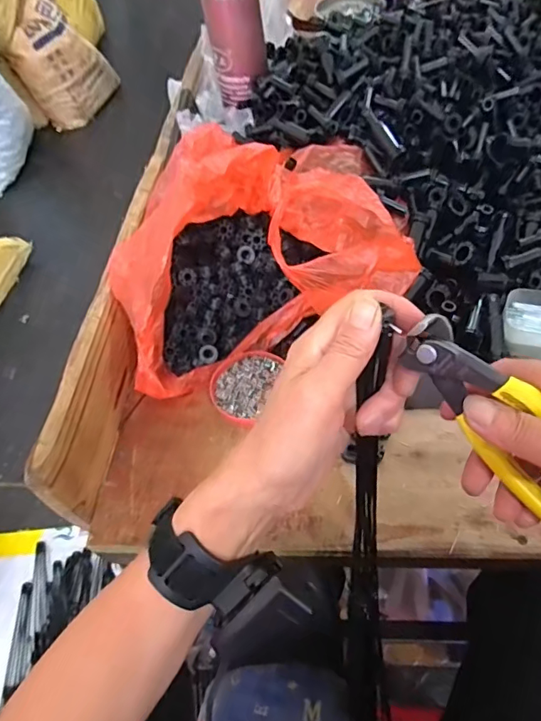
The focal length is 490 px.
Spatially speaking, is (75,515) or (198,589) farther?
(75,515)

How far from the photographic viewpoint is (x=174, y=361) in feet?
1.694

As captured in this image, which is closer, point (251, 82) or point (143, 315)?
point (143, 315)

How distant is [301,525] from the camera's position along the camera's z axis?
40.1 cm

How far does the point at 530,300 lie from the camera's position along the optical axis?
0.489 meters

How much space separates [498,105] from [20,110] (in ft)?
7.316

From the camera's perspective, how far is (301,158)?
1.783ft

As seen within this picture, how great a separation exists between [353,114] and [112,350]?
371 mm

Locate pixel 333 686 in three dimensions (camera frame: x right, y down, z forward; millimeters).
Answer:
(62, 318, 431)

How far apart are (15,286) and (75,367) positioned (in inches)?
67.31

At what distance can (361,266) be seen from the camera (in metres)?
0.456

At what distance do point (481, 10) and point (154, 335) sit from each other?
0.586 meters

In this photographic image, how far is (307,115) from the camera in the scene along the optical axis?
606 millimetres

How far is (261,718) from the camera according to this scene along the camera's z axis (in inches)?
16.08

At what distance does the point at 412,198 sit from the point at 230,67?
0.936 feet

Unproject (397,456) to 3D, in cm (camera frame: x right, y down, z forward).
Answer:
(11.8, 9.0, 42.6)

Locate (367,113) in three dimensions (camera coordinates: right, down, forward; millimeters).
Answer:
(110, -258, 557)

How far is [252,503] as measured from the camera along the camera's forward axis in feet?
0.803

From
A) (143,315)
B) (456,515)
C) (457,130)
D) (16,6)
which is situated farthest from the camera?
(16,6)

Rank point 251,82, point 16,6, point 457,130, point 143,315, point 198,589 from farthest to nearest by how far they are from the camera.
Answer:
point 16,6 > point 251,82 > point 457,130 > point 143,315 > point 198,589

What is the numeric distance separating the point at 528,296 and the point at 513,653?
1.212ft

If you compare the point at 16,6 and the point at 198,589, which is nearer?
the point at 198,589

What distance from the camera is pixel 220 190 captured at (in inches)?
20.44
